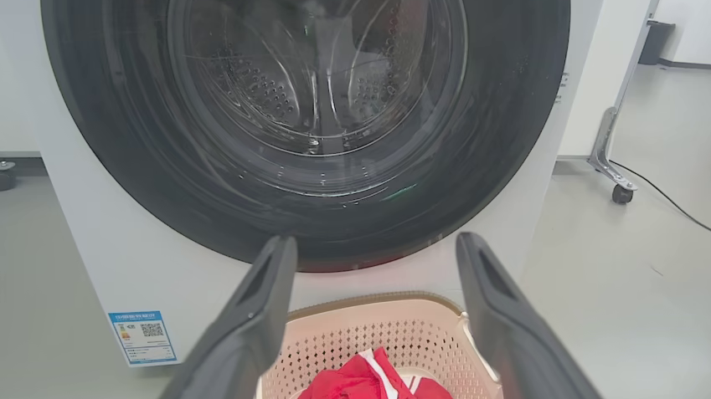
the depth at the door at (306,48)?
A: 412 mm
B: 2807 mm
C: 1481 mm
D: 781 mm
A
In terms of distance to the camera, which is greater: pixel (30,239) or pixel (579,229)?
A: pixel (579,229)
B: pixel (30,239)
A
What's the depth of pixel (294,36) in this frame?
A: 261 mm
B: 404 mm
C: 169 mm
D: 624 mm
B
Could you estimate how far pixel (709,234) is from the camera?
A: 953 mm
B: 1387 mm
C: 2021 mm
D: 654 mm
A
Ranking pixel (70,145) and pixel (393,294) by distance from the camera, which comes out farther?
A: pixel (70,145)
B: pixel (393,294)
B
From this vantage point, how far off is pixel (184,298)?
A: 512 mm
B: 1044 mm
A
